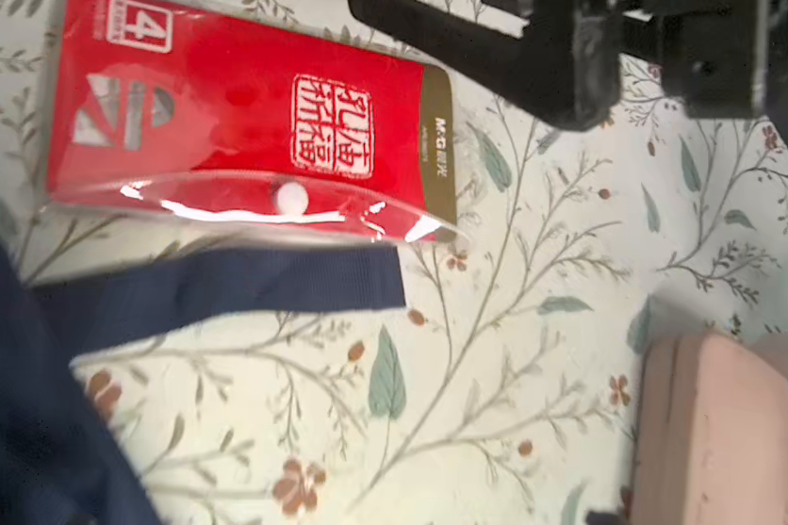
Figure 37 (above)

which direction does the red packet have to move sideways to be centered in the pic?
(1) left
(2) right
(2)

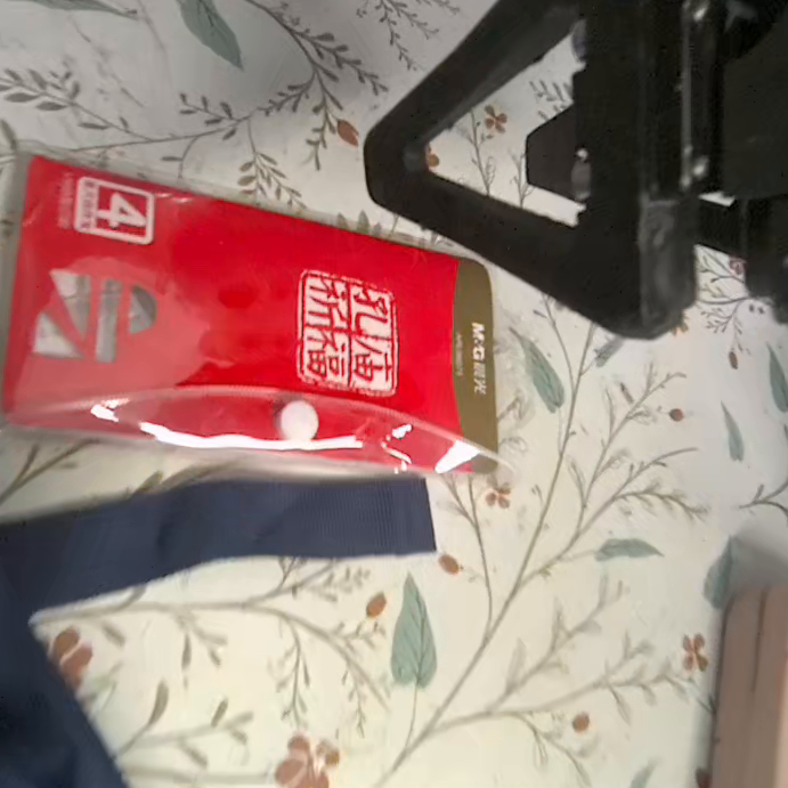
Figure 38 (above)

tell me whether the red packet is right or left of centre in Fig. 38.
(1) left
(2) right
(1)

